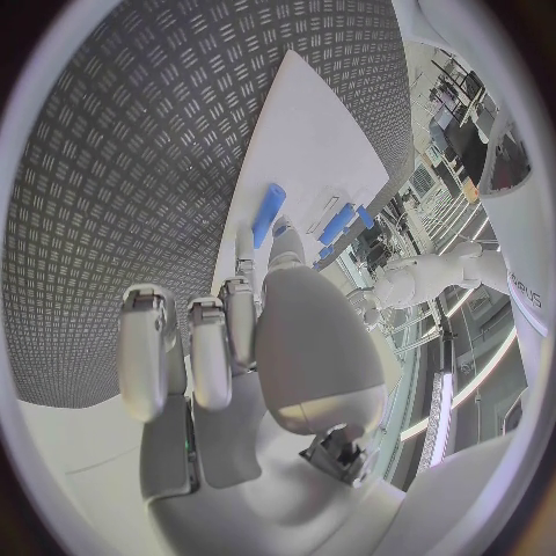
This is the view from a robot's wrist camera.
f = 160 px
the spot at 177,255 depth from viewpoint	115 mm
viewer distance to the spot at 293,121	81 mm
the board at pixel 313,129 depth	92 mm
